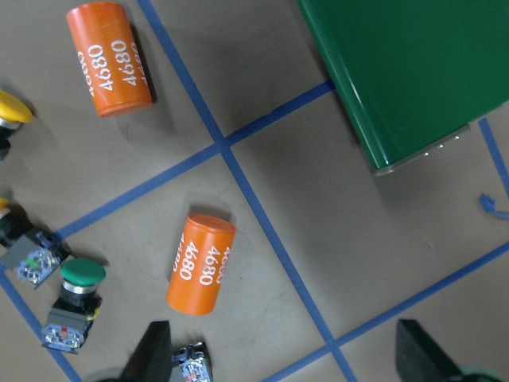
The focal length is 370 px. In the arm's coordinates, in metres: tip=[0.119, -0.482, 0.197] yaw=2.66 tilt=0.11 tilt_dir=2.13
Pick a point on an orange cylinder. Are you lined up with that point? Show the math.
Orange cylinder: pixel (108, 55)
Spot straight below the gripper: (249, 218)
Offset right in the image: about -0.110 m
Offset up in the image: about 0.142 m
Image right, in the arm's axes = (cos(yaw), sin(yaw)) = (cos(2.66), sin(2.66)) = (-0.886, 0.463)
Image up, in the arm's axes = (-sin(yaw), cos(yaw)) = (-0.463, -0.886)
Move = offset right * image right + offset up * image up = -0.110 * (-0.886, 0.463) + 0.142 * (-0.463, -0.886) = (0.032, -0.177) m
Target = tip + move = (0.119, -0.482) + (0.032, -0.177) = (0.151, -0.659) m
Distance to move = sqrt(0.032^2 + (-0.177)^2) = 0.180 m
Lined up (within 0.02 m)? 0.180 >= 0.02, so no
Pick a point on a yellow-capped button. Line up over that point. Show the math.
Yellow-capped button: pixel (14, 111)
Spot straight below the gripper: (249, 218)
Offset right in the image: about -0.191 m
Offset up in the image: about 0.102 m
Image right, in the arm's axes = (cos(yaw), sin(yaw)) = (cos(2.66), sin(2.66)) = (-0.886, 0.463)
Image up, in the arm's axes = (-sin(yaw), cos(yaw)) = (-0.463, -0.886)
Move = offset right * image right + offset up * image up = -0.191 * (-0.886, 0.463) + 0.102 * (-0.463, -0.886) = (0.122, -0.179) m
Target = tip + move = (0.119, -0.482) + (0.122, -0.179) = (0.241, -0.661) m
Distance to move = sqrt(0.122^2 + (-0.179)^2) = 0.217 m
Lined up already (within 0.02 m)? 0.217 >= 0.02, so no
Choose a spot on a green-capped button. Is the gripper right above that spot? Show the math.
Green-capped button: pixel (82, 272)
Spot straight below the gripper: (249, 218)
Offset right in the image: about -0.149 m
Offset up in the image: about -0.036 m
Image right, in the arm's axes = (cos(yaw), sin(yaw)) = (cos(2.66), sin(2.66)) = (-0.886, 0.463)
Image up, in the arm's axes = (-sin(yaw), cos(yaw)) = (-0.463, -0.886)
Move = offset right * image right + offset up * image up = -0.149 * (-0.886, 0.463) + (-0.036) * (-0.463, -0.886) = (0.149, -0.037) m
Target = tip + move = (0.119, -0.482) + (0.149, -0.037) = (0.268, -0.519) m
Distance to move = sqrt(0.149^2 + (-0.037)^2) = 0.154 m
Lined up (within 0.02 m)? 0.154 >= 0.02, so no
